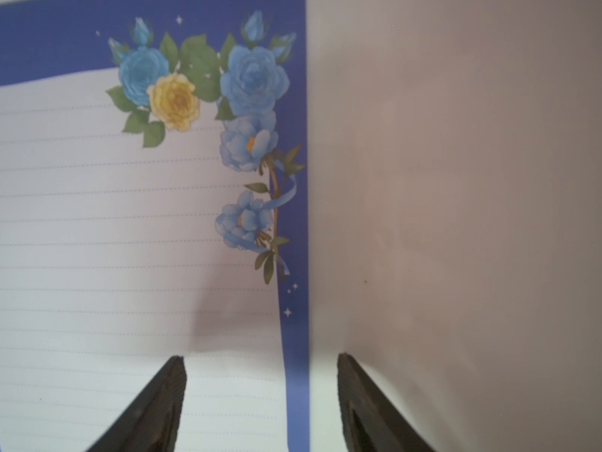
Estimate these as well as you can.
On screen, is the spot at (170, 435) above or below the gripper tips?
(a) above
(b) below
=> (b)
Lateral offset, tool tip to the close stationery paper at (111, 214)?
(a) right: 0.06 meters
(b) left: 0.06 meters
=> (b)
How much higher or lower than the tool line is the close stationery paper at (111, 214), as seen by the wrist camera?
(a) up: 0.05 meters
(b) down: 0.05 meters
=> (a)
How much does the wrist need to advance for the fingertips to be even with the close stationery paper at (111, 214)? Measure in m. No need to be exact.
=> 0.03 meters
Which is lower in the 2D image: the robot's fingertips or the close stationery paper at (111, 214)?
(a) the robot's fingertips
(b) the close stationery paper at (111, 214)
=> (a)
